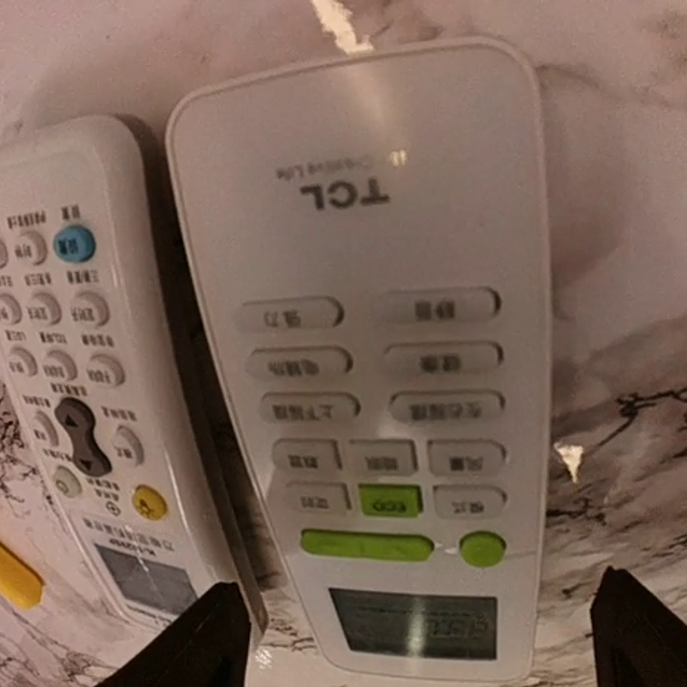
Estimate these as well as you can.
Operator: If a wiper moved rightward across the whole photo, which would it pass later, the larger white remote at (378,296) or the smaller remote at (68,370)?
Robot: The larger white remote.
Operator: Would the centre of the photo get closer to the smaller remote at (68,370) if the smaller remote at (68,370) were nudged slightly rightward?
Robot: Yes.
